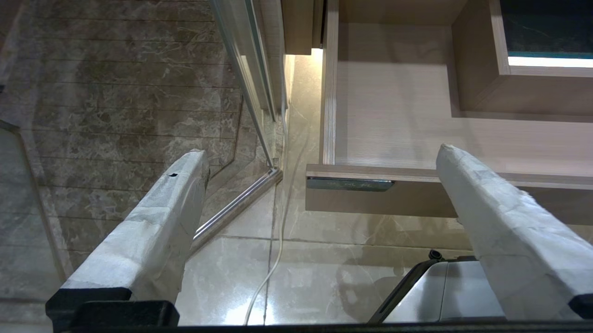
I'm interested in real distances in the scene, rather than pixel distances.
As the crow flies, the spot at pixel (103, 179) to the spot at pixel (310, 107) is 535 mm.
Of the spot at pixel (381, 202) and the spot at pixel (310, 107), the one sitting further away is the spot at pixel (310, 107).
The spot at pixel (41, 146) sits 743 mm from the camera.
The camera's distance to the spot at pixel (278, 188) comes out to 723 mm.
